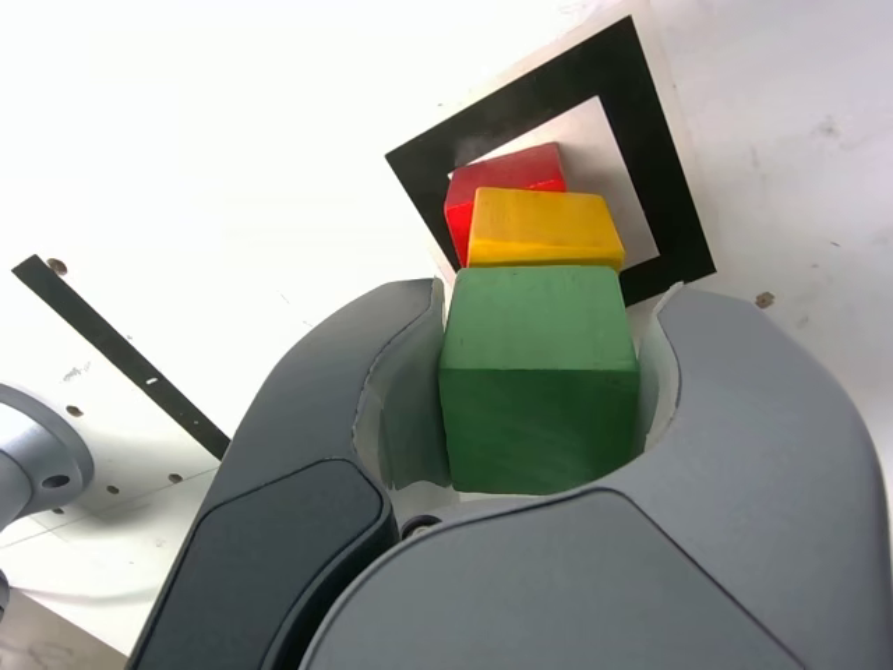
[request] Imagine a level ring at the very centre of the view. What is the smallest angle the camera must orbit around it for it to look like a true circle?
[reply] ~35°
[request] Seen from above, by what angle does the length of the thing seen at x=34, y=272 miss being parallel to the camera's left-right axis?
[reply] ~59°
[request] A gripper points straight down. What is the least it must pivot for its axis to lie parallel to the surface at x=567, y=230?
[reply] ~2°
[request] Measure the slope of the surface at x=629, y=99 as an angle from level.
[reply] ~0°
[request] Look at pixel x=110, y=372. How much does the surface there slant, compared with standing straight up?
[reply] ~90°
